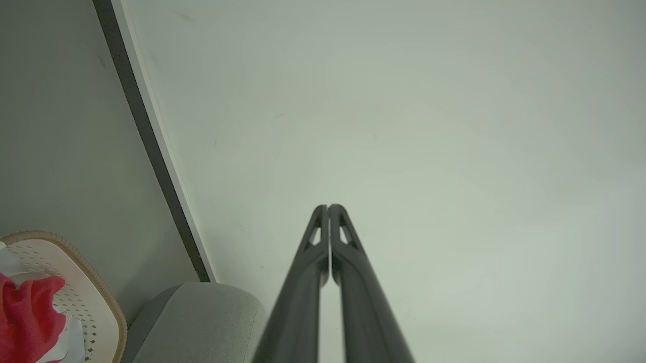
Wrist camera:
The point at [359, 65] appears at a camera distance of 54.4 cm.
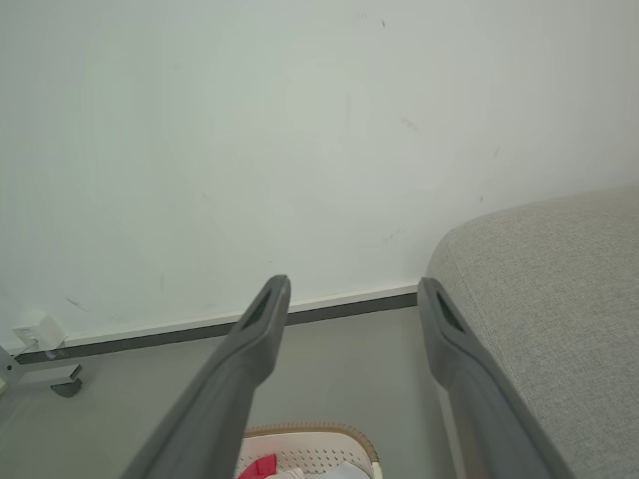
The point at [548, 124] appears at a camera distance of 56.4 cm.
